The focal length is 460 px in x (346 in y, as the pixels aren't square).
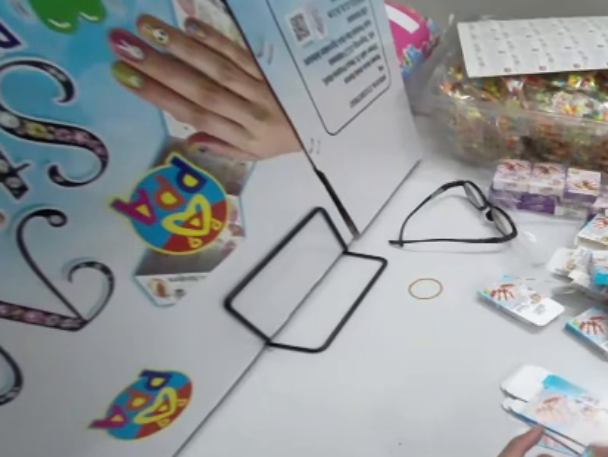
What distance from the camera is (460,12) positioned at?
0.773 meters

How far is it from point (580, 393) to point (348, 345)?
0.218m

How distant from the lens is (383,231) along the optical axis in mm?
570

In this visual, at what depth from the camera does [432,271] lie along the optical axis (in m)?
0.505

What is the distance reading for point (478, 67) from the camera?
0.568m

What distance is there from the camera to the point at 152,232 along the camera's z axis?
0.367 m

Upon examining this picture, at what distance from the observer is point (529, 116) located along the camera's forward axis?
0.539 meters

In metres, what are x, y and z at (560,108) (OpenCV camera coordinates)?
(0.264, -0.198, 0.525)

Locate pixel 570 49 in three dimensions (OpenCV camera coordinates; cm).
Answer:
(28.7, -29.8, 55.0)

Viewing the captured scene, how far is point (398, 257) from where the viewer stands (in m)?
0.534

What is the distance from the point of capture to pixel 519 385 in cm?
36.0

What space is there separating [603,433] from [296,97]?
1.405 feet

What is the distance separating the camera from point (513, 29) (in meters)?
0.637

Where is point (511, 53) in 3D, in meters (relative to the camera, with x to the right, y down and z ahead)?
(0.220, -0.281, 0.572)
